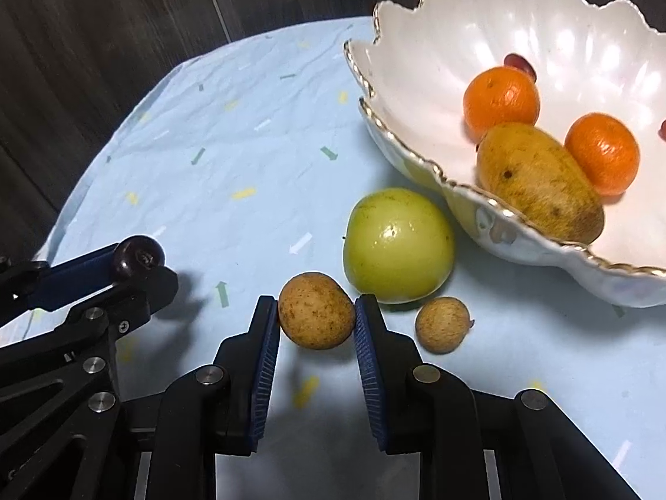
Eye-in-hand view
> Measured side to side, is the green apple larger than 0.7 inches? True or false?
True.
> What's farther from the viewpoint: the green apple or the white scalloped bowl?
The white scalloped bowl sits farther back.
